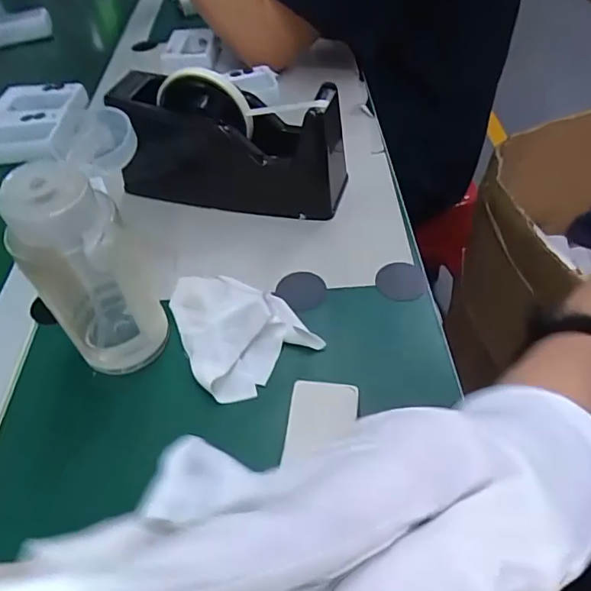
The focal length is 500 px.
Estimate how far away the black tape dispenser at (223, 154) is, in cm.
43.3
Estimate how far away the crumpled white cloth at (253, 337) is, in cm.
35.2
